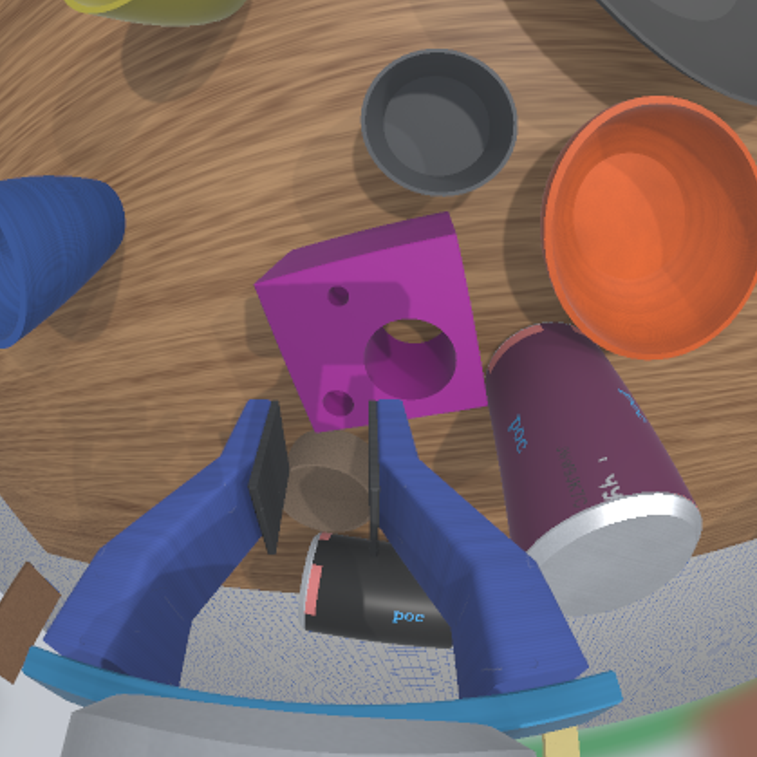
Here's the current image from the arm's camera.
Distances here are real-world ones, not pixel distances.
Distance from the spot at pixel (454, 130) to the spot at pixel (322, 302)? 3.6 in
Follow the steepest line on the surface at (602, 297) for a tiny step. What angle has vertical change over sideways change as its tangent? 48 degrees
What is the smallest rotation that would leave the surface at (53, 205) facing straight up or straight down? 84 degrees
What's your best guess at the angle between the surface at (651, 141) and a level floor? 43 degrees
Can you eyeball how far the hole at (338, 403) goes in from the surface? 0.6 in
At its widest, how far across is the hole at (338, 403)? 0.5 in
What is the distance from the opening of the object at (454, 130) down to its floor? 1.3 in
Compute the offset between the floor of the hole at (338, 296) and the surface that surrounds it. 0.4 in
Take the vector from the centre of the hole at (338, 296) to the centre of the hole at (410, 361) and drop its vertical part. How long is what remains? 1.4 in
